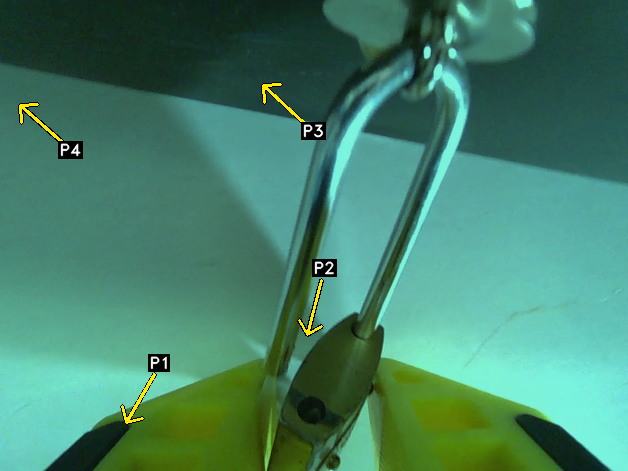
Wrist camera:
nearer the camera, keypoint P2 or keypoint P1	keypoint P1
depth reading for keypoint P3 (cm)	9
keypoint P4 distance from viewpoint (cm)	9
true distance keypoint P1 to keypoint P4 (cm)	8
